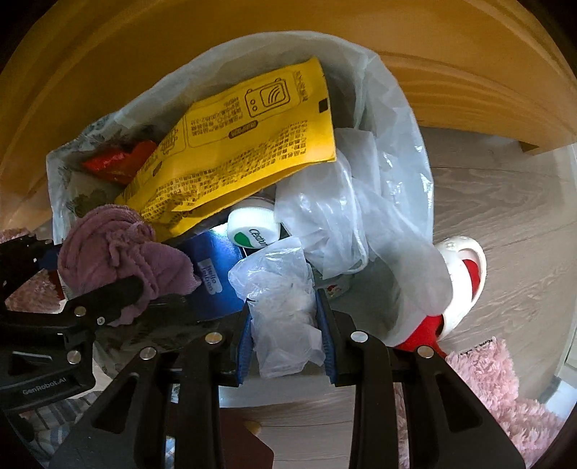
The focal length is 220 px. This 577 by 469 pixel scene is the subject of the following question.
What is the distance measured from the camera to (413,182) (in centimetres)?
8.7

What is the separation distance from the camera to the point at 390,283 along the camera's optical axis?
0.344 feet

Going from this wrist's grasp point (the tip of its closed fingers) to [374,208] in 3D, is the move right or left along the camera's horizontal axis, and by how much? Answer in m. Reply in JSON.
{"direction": "right", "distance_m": 0.040}

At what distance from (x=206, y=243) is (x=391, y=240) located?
0.350 ft

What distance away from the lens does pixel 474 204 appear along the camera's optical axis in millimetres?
265

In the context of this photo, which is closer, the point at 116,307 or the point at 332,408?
the point at 116,307

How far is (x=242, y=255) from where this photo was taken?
13.2cm

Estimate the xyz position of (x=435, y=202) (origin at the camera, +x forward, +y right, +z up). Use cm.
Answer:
(27.3, 21.9, 5.5)

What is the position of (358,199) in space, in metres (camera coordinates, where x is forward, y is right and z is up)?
(0.100, 0.034, 0.019)

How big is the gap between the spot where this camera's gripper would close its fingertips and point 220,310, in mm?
47

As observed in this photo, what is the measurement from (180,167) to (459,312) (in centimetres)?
33.2

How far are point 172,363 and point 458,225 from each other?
0.375m

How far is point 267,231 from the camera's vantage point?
116 millimetres

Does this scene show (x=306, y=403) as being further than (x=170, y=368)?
Yes

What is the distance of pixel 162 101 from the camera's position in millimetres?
99

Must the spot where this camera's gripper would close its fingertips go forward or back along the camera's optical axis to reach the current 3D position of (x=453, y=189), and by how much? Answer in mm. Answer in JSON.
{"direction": "forward", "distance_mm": 139}

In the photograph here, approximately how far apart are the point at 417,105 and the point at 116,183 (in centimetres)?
31.2

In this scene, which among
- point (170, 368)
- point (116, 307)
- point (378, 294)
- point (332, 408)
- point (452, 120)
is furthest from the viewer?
point (332, 408)

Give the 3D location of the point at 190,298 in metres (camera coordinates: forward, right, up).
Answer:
(0.144, -0.069, -0.042)

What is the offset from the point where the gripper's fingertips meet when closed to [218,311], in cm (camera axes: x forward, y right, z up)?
(0.9, -4.7, -1.2)

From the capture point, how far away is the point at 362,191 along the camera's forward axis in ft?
0.325

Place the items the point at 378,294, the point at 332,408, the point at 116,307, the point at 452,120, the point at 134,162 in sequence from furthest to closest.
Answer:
1. the point at 332,408
2. the point at 452,120
3. the point at 134,162
4. the point at 378,294
5. the point at 116,307

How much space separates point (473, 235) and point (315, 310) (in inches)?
13.14

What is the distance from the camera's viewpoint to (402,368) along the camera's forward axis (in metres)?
0.063

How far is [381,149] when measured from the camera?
9.2cm

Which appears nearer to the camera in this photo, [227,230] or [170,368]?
[170,368]

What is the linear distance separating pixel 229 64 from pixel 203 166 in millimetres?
61
